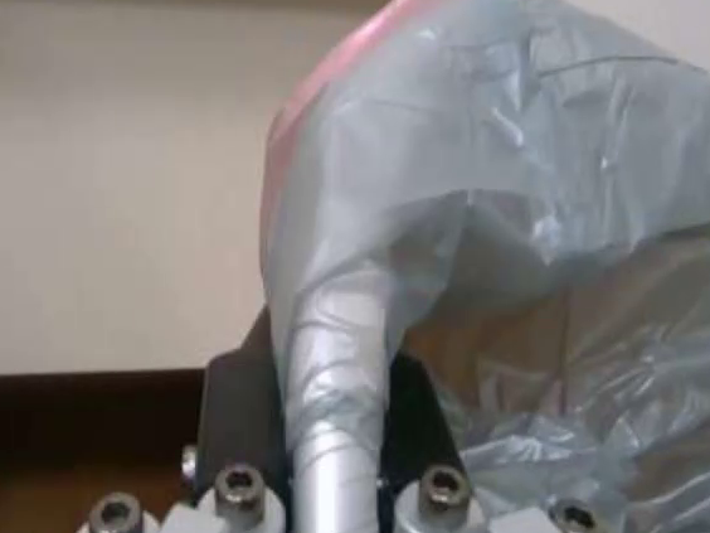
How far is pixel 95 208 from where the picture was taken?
9.67 inches

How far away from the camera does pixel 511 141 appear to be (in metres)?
0.144

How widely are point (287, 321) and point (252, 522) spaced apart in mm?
34

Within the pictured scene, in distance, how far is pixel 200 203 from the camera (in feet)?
0.847

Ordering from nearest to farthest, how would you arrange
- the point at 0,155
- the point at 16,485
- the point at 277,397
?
the point at 277,397 → the point at 0,155 → the point at 16,485

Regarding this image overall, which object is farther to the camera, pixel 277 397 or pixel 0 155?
pixel 0 155

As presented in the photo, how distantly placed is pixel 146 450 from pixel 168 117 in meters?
0.356

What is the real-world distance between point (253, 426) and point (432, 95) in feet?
0.215

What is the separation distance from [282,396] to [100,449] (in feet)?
1.549

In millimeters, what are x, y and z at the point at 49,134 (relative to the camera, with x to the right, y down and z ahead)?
(-121, -40, 231)

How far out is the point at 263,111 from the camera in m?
0.253

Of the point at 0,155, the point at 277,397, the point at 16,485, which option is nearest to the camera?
the point at 277,397

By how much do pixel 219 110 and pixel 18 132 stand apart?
8.0 centimetres

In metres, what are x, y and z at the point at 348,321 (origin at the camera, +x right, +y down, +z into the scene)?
(-0.002, 0.008, 0.117)

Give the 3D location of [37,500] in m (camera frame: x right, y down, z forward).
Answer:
(-0.267, 0.147, 0.470)

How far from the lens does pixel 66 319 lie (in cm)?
25.8

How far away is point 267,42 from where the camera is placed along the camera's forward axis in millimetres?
244

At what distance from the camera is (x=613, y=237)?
151 mm

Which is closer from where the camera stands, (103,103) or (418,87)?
(418,87)

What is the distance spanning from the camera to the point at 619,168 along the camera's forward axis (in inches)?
6.01

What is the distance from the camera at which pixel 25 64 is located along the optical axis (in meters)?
0.220

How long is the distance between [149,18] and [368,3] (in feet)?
0.281

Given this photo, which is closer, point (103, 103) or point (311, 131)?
point (311, 131)
